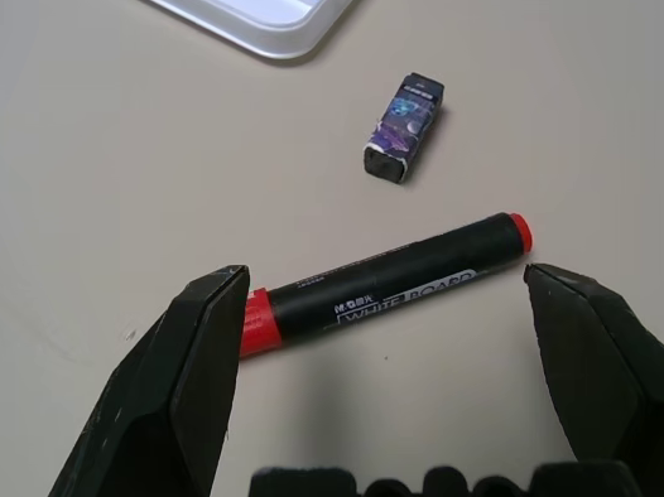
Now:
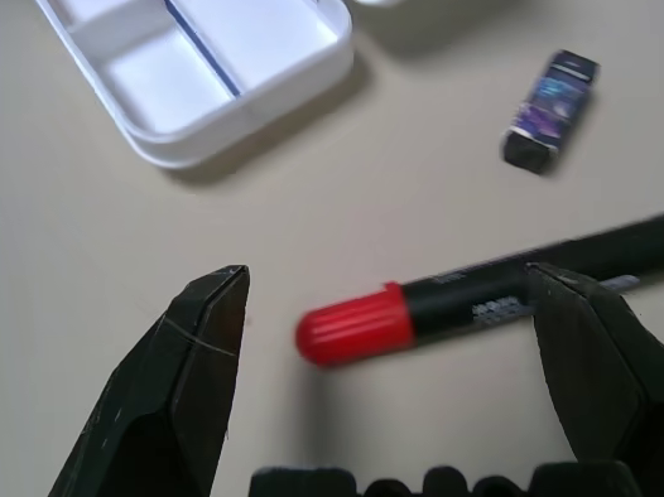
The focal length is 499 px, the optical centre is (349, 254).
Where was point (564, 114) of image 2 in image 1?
[412, 130]
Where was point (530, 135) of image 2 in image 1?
[384, 150]
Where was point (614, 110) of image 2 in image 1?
[460, 125]
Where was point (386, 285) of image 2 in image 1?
[255, 292]
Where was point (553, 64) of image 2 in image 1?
[404, 86]
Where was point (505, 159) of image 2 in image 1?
[366, 170]
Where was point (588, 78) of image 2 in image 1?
[434, 98]
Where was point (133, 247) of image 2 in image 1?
[10, 271]
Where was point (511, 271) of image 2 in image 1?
[366, 272]
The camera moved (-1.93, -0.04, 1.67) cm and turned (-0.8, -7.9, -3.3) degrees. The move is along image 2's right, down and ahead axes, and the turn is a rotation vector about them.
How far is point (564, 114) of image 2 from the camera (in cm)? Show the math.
Match in image 1: (412, 130)
Lens distortion: small
With the camera's turn undone = (412, 130) rotated by (0.8, 7.9, 3.3) degrees = (492, 125)
Parallax in x = 492 - 564 = -72 px
Pixels from centre = 492 - 349 = 143 px
Depth = (focal length * move right - pixels from centre * move ahead) / parallax = (499 * (-1.93) - 143 * 1.67) / (-72) = (-963.07 - 238.81) / (-72) = -1201.88 / (-72) = 16.7 cm
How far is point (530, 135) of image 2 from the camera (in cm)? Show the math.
Match in image 1: (384, 150)
Lens distortion: small
With the camera's turn undone = (384, 150) rotated by (0.8, 7.9, 3.3) degrees = (461, 145)
Parallax in x = 461 - 530 = -69 px
Pixels from centre = 461 - 349 = 112 px
Depth = (focal length * move right - pixels from centre * move ahead) / parallax = (499 * (-1.93) - 112 * 1.67) / (-69) = (-963.07 - 187.04) / (-69) = -1150.11 / (-69) = 16.7 cm
